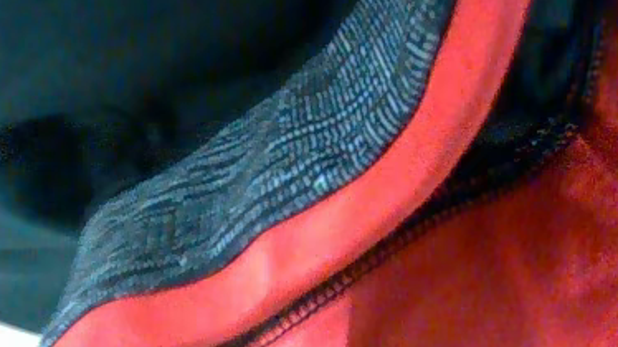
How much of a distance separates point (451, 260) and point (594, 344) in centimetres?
3.3

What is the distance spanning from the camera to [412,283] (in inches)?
4.44

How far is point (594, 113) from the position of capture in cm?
11.7

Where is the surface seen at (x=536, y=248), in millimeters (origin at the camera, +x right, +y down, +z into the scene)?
(47, 16, 117)

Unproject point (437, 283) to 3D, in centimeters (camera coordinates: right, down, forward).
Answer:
(2.6, 2.3, 11.4)

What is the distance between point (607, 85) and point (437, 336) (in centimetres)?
6.1

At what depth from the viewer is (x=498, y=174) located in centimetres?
11.7

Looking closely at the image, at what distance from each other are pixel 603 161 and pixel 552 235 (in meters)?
0.018

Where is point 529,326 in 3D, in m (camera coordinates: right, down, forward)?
(0.045, 0.032, 0.116)

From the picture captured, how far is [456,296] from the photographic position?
115mm

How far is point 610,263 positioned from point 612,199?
0.043 feet

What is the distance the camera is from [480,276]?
116mm

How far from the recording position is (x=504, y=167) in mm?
117

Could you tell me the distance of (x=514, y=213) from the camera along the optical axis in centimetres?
11.8

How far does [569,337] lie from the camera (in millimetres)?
116

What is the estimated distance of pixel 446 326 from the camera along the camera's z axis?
114 millimetres
